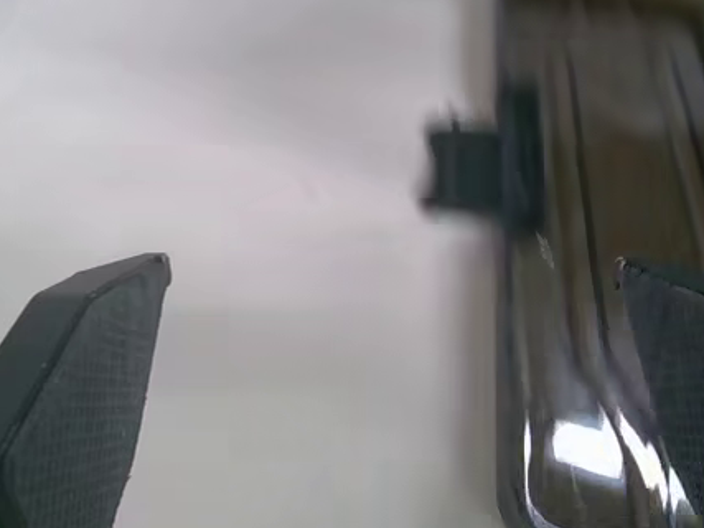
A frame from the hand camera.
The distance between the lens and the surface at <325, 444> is 5 inches.
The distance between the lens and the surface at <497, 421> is 5 inches.
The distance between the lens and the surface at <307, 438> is 5 inches.
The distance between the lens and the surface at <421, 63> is 7 inches.
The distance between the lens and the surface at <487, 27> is 8 inches.
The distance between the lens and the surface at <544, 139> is 7 inches.
